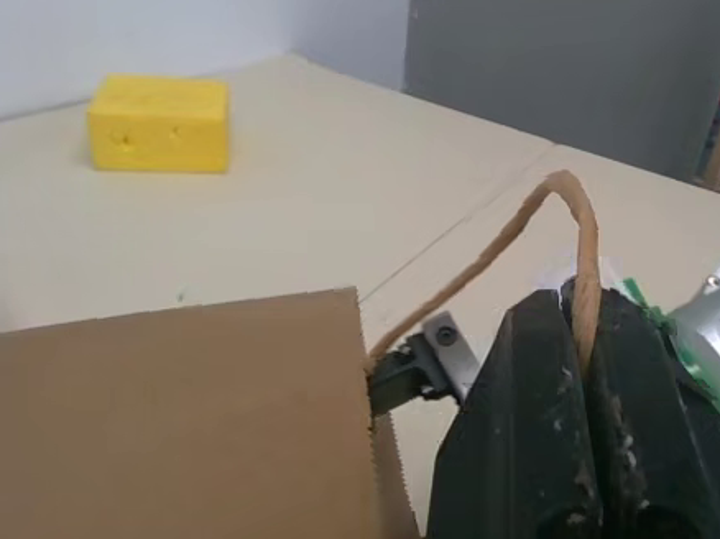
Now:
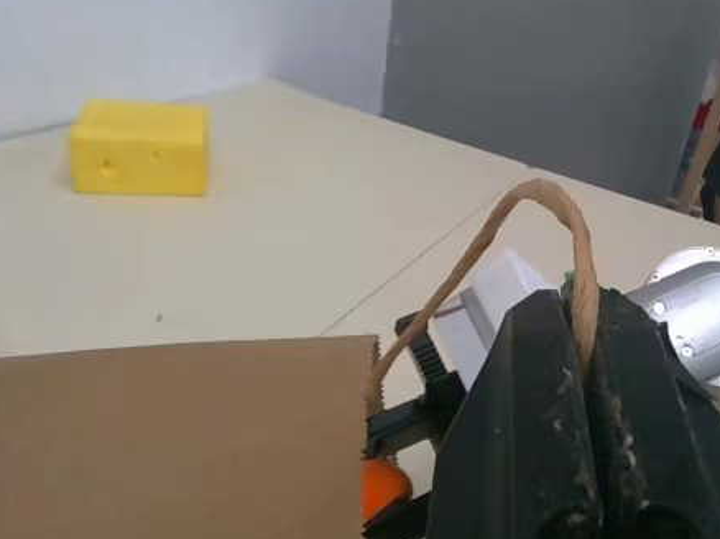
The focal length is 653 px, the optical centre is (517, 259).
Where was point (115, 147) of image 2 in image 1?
[134, 122]
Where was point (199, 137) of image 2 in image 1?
[220, 112]
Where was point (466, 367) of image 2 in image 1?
hidden
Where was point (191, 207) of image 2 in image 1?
[212, 185]
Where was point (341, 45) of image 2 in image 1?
[361, 19]
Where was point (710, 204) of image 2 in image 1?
out of view
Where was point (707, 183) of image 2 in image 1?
out of view
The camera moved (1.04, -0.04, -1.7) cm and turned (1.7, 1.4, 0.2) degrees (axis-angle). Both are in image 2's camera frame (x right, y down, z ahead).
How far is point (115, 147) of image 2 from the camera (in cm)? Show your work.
Match in image 1: (134, 122)
Lens distortion: small
With the camera's turn undone = (134, 122) rotated by (-1.7, -1.4, -0.2) degrees = (114, 142)
Shift in y = 142 − 147 = -5 px, too small to triangulate
Estimated depth ≈ 49.1 cm
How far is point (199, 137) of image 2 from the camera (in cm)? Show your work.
Match in image 1: (220, 112)
Lens distortion: small
With the camera's turn undone = (220, 112) rotated by (-1.7, -1.4, -0.2) degrees = (202, 132)
Shift in y = 132 − 137 = -5 px, too small to triangulate
Estimated depth ≈ 51.8 cm
